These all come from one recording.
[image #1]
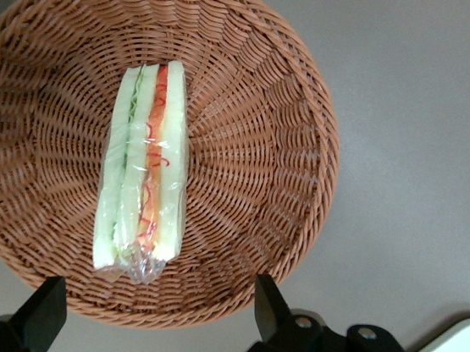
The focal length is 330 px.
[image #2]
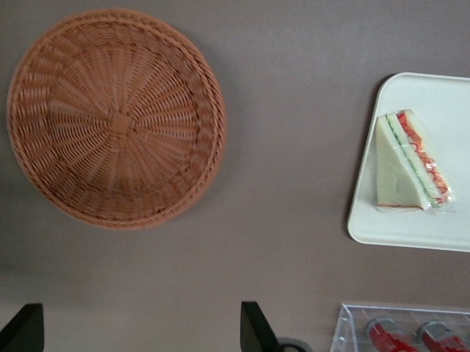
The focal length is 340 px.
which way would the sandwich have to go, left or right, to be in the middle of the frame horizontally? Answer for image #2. left
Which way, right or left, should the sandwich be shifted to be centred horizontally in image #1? right
